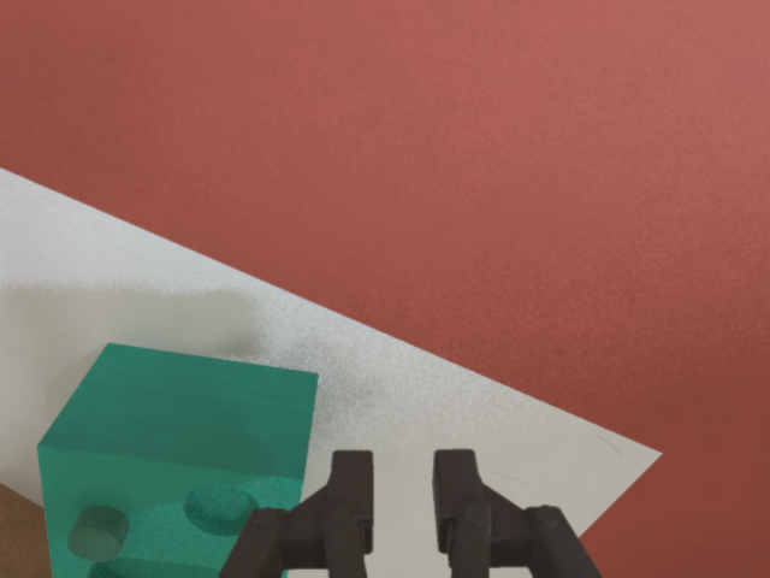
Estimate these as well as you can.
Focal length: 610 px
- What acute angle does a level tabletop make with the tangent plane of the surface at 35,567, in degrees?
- 90°.
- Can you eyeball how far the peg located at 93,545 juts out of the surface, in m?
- 0.009m.
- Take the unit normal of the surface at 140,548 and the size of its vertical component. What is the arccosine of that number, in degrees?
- 0°.
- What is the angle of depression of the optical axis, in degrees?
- 61°.
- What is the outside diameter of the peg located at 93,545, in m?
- 0.017m.
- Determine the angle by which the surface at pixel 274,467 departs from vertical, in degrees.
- 0°.
